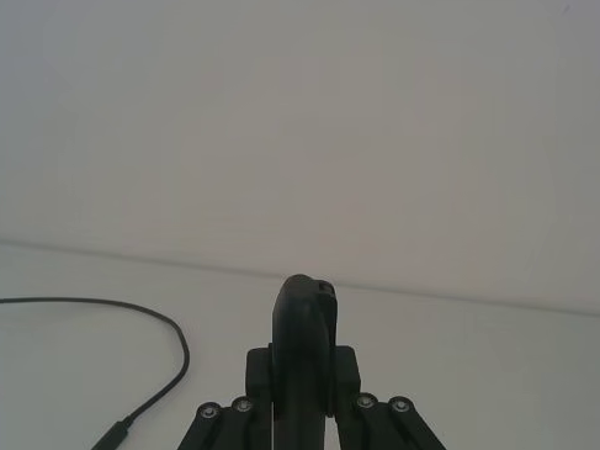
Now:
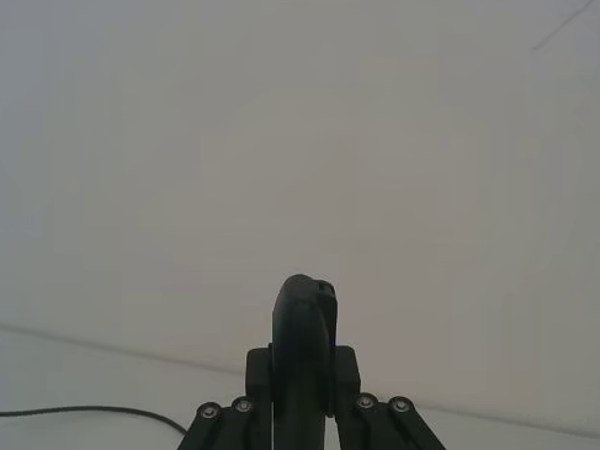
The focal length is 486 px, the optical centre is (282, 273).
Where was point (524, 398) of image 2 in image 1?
[477, 277]
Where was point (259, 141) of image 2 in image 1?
[224, 20]
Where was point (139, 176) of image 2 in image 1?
[99, 63]
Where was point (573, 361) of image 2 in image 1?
[522, 239]
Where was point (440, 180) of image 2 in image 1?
[404, 60]
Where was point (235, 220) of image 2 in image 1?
[201, 107]
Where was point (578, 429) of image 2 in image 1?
[524, 303]
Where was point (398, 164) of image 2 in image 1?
[364, 43]
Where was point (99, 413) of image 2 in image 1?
[72, 301]
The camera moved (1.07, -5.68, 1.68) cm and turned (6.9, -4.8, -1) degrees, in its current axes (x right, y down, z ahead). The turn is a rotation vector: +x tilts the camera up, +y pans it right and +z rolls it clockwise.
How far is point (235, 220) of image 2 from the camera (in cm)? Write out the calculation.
Same point in image 1: (201, 107)
Lens distortion: small
With the camera's turn undone = (201, 107) rotated by (-6.9, 4.8, 1) degrees = (247, 170)
Shift in y = 170 - 220 = -50 px
Pixels from centre = 170 - 273 = -103 px
Depth = (focal length * move down - pixels from centre * move ahead) / shift = (486 * (-5.68) - (-103) * 1.68) / (-50) = (-2760.48 - (-173.04)) / (-50) = -2587.44 / (-50) = 51.7 cm
